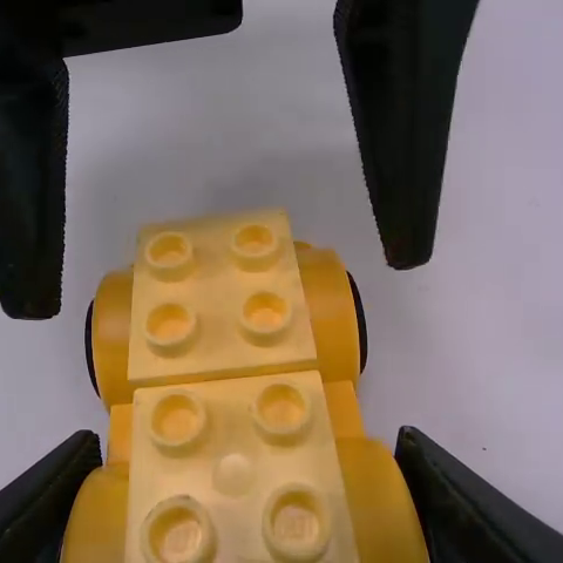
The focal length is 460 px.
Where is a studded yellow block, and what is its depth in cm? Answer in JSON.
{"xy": [219, 305], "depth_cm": 8.6}
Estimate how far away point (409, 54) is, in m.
0.074
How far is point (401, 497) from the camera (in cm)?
7.1
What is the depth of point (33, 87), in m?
0.097
